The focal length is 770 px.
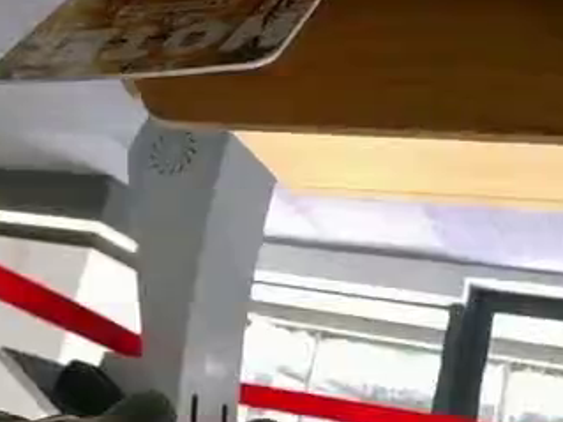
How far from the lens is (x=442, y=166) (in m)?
0.525

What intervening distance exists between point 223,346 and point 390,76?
1.150 m

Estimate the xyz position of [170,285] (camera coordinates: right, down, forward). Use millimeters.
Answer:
(-179, 120, 1217)

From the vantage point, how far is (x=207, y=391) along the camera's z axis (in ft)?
3.982

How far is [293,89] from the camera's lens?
0.153 m

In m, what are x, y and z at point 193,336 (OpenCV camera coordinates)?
(-0.139, 0.197, 1.185)

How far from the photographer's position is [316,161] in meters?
0.560

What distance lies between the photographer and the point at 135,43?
123mm

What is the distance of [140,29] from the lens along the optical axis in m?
0.126

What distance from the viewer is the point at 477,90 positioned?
0.449 ft

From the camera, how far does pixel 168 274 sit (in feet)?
4.023

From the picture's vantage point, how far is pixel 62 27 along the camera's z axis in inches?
5.39

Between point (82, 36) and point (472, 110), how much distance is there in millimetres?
69

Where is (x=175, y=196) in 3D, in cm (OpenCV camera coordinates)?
(-17.7, -2.2, 126.9)

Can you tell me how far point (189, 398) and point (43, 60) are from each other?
109.7 centimetres
